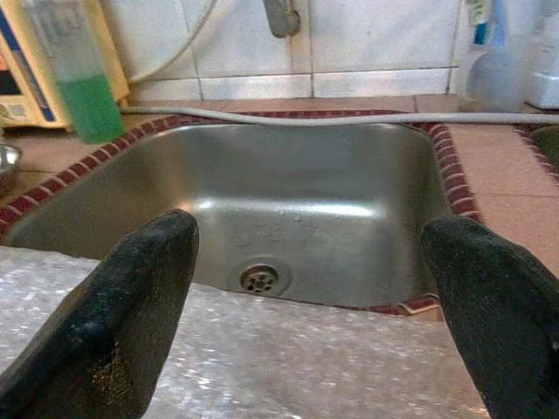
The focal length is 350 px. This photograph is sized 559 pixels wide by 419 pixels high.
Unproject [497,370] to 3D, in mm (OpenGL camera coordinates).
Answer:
(45, -34, -70)

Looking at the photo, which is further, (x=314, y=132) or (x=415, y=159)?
(x=314, y=132)

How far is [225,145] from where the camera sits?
51.0 cm

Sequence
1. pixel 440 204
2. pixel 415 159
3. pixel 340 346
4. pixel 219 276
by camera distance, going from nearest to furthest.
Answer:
pixel 340 346 → pixel 440 204 → pixel 415 159 → pixel 219 276

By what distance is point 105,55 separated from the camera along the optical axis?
1.635ft

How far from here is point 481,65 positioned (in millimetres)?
366

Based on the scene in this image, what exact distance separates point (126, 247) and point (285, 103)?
47.9 cm

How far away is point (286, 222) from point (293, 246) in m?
0.050

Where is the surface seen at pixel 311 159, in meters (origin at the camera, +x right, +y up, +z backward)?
(0.045, 0.063, -0.487)

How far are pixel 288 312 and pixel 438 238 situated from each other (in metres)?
0.095

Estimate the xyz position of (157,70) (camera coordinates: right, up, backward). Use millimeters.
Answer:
(-196, 217, -563)

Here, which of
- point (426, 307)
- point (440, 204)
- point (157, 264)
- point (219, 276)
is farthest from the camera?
point (219, 276)

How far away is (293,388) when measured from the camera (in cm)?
13.6

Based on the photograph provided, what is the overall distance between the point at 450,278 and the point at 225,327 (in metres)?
0.104

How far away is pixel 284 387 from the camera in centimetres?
13.6

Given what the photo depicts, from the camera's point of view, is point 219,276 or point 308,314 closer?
point 308,314

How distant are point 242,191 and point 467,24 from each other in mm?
376

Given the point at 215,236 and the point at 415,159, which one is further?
the point at 215,236

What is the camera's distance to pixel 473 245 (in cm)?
7.8

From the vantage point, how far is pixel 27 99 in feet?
1.487

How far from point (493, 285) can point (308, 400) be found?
0.091 m

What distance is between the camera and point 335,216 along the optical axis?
0.507 m

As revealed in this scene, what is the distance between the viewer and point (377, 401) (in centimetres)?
13.1
